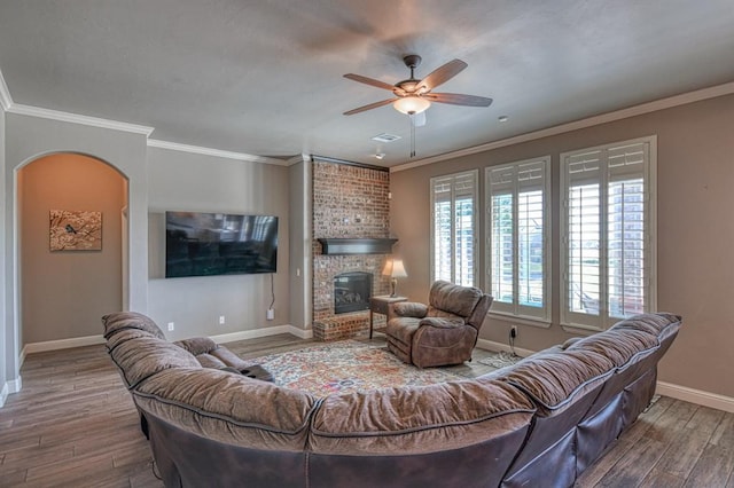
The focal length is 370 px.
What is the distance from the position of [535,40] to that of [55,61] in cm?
354

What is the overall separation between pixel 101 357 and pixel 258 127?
363cm

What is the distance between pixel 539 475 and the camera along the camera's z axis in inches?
68.9

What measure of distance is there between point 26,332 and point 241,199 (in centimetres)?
334

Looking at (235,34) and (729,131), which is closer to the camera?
(235,34)

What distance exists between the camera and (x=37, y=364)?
4562mm

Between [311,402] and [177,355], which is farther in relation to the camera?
[177,355]

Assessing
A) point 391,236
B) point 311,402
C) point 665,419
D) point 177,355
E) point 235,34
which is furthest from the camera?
point 391,236

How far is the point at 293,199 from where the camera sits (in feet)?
20.5

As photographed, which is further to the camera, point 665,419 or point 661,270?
point 661,270

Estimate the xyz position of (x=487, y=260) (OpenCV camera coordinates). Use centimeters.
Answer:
(170, 23, 523)

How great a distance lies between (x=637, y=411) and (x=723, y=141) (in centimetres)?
254

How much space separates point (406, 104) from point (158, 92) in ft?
7.60

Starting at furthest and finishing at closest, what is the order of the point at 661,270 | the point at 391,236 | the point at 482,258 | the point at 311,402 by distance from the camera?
the point at 391,236, the point at 482,258, the point at 661,270, the point at 311,402

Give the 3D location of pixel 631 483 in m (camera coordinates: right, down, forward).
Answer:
(1.63, 1.48, 2.29)

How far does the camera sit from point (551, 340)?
15.1ft

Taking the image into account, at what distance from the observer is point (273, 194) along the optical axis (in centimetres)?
620

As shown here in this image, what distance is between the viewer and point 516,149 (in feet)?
16.3

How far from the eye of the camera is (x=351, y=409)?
127 cm

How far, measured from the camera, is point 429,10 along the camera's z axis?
2.22 metres

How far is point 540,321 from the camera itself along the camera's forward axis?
184 inches

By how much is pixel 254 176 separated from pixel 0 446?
13.9 feet

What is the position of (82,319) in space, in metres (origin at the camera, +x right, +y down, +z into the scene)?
(-4.14, 1.09, 5.42)
